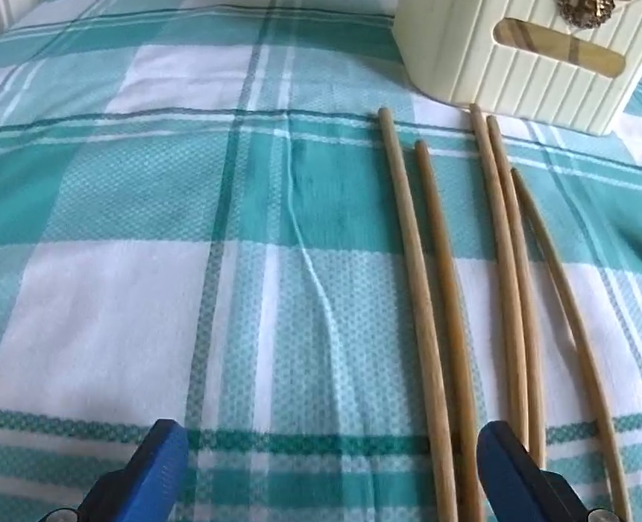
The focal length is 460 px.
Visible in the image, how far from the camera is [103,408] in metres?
0.13

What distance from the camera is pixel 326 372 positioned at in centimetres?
14.8

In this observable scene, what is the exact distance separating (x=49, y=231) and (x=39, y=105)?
0.394 feet

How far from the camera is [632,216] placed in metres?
0.23

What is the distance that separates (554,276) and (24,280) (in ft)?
0.73

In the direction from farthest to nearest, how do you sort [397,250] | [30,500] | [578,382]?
[397,250]
[578,382]
[30,500]

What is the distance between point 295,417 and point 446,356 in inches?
2.27

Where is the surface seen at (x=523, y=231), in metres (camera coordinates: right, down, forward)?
(0.091, -0.015, 0.194)

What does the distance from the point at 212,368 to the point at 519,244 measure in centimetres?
13.7

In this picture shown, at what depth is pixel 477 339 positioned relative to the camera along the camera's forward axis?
162 mm

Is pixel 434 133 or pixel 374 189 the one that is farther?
pixel 434 133

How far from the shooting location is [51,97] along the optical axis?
0.795 feet

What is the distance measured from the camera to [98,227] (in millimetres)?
178

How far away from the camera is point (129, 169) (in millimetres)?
202

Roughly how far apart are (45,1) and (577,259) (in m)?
0.54

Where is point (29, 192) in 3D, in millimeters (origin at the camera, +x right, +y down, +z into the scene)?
(-140, -36, 189)

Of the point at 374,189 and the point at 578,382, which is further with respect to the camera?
the point at 374,189

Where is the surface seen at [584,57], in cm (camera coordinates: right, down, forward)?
(16.1, -13.0, 23.1)

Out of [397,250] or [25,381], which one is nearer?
[25,381]

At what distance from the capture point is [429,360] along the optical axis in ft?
0.49

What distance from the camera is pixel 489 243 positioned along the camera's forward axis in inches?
7.67

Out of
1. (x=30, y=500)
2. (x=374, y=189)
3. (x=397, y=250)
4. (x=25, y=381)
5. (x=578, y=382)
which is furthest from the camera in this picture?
(x=374, y=189)
